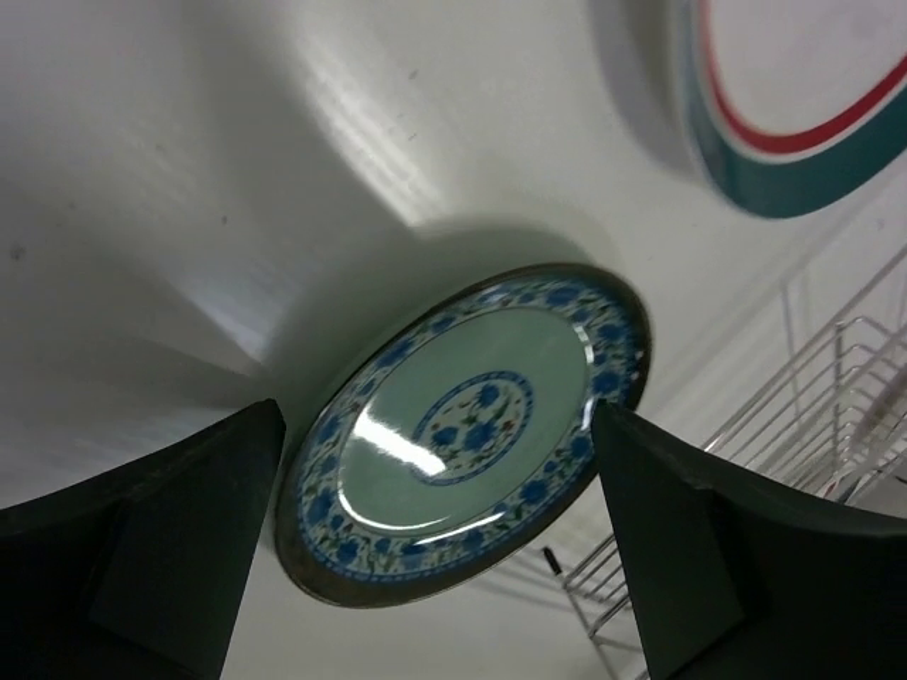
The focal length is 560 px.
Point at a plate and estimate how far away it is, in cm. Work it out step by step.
Location: (448, 452)
Endpoints: (295, 582), (633, 292)
Span in the image = √((633 − 295)² + (582 − 292)²) = 445 px
Real span ≈ 14.7 cm
Distance = focal length × real span ÷ span in the image = 560 × 14.7 ÷ 445 = 18.5 cm
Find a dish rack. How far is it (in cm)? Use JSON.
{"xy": [845, 438], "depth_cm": 53.0}
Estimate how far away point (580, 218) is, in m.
0.175
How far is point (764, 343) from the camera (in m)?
0.306
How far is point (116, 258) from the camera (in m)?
0.111
